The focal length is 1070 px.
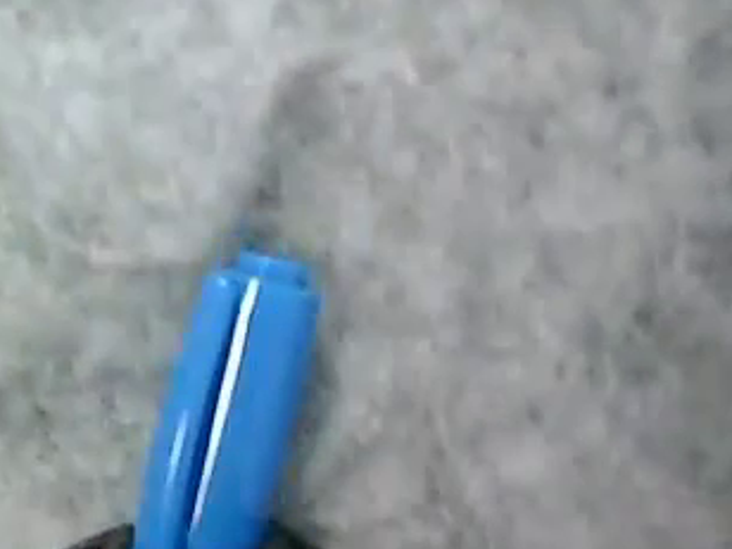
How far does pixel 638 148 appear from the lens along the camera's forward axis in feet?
0.384

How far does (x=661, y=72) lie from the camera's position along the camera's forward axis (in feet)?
0.383

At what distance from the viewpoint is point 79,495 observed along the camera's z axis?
11.5 cm

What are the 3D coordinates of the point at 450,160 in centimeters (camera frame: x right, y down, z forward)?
(0.9, -1.2, 11.6)

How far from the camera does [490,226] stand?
11.6 cm

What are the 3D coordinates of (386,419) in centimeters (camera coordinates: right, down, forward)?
(0.2, 1.6, 11.6)

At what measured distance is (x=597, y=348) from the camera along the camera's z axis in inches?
4.62

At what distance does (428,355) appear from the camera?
0.382 feet

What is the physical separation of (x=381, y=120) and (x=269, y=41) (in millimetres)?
14

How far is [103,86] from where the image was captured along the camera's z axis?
0.372ft

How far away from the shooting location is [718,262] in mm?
118

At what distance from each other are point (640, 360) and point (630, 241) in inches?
0.50

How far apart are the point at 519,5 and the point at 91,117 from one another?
0.046 m

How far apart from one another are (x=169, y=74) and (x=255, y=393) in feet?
0.116

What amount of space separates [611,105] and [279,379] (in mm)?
45

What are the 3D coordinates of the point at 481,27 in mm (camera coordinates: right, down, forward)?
(12, -25, 116)

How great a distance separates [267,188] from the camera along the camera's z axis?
0.115 m

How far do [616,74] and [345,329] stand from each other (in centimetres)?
3.8
